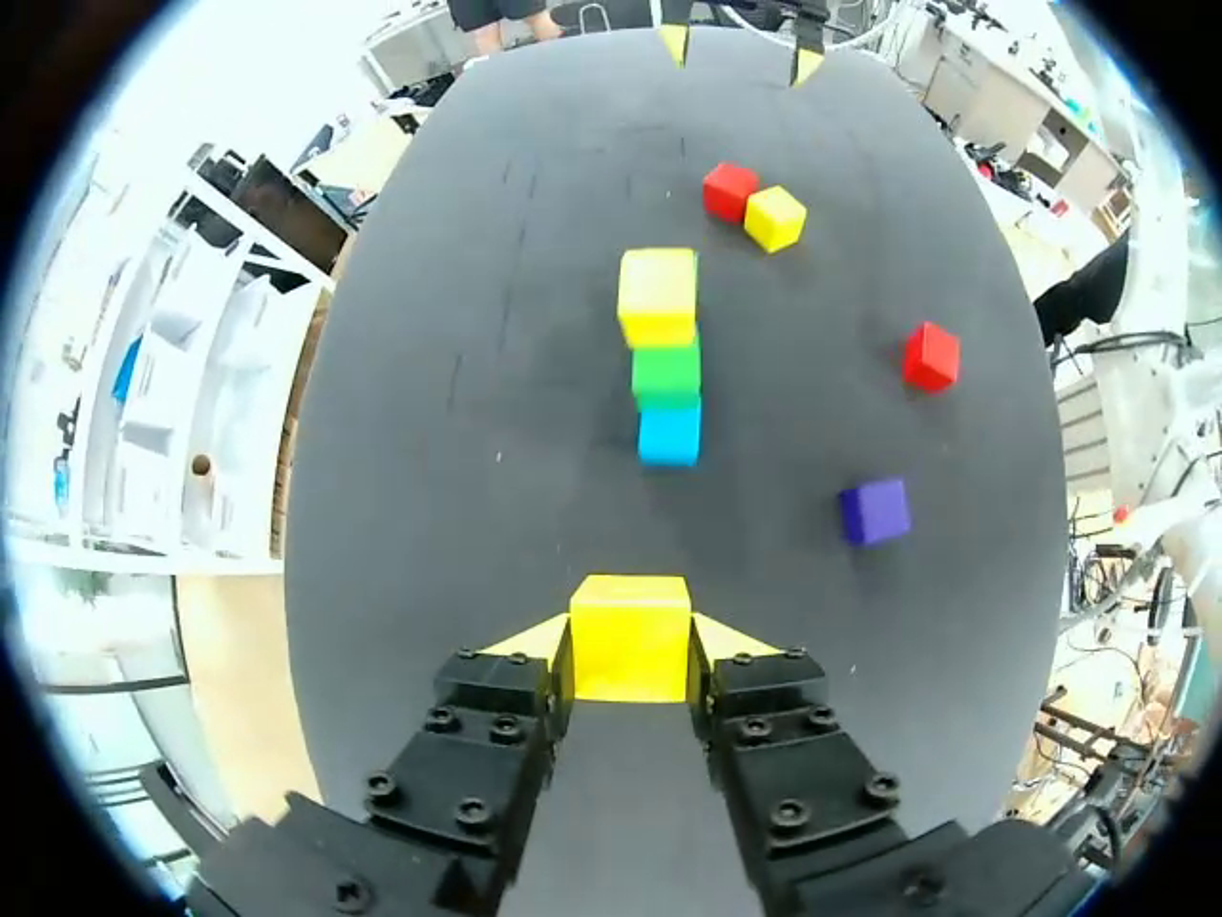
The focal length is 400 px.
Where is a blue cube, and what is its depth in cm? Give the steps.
Pixel: (669, 440)
Edges: (640, 433), (699, 433)
Span in pixels = 699 − 640 = 59 px
Physical span ≈ 3.0 cm
Depth = focal length × physical span ÷ span in pixels = 400 × 3.0 ÷ 59 = 20.3 cm
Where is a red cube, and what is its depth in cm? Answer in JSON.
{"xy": [732, 182], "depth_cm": 22.4}
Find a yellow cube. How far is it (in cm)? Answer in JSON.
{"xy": [774, 220], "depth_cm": 21.4}
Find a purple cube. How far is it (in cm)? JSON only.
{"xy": [871, 507], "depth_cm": 18.2}
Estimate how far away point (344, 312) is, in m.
0.29
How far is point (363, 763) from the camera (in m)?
0.22
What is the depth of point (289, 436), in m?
1.14
